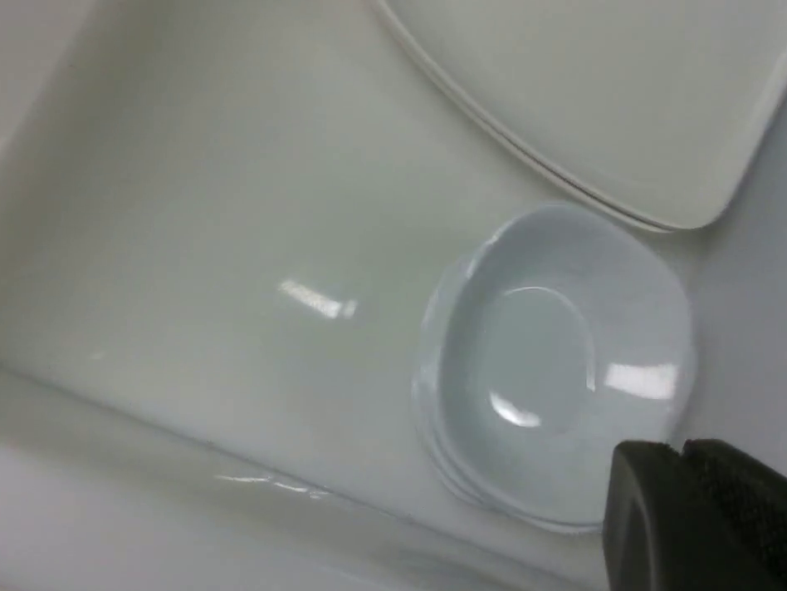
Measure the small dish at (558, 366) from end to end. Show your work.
Real span ≈ 13.5 cm
Edges: (471, 500), (627, 234)
Apparent span = √((627 - 471)² + (500 - 234)²) = 308 px
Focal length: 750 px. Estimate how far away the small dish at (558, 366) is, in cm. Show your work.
Distance = focal length · real span / apparent span = 750 · 13.5 / 308 = 32.9 cm
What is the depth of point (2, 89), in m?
0.312
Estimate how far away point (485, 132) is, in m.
0.382
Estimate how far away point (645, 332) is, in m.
0.357
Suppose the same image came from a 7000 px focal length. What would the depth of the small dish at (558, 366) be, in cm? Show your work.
Distance = focal length · real span / apparent span = 7000 · 13.5 / 308 = 306.8 cm
